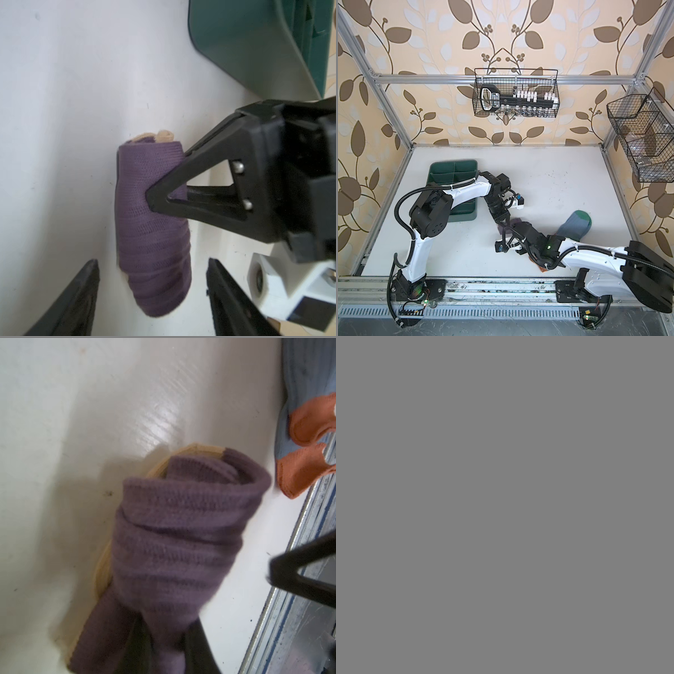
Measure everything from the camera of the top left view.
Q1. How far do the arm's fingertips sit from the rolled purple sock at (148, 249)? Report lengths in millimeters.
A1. 36 millimeters

